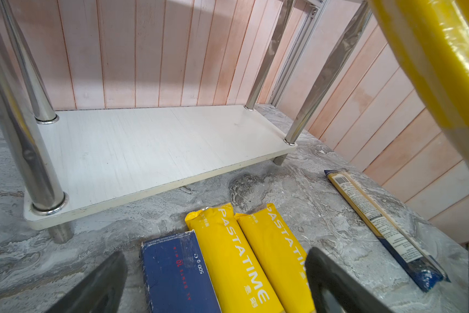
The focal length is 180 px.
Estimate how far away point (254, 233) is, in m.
0.296
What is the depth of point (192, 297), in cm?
19.4
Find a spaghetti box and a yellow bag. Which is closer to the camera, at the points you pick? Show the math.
Spaghetti box: at (178, 283), depth: about 20.0 cm
Yellow bag: at (243, 289), depth: about 22.5 cm
Comparison: 20.0 < 22.5
Answer: spaghetti box
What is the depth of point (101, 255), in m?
0.233
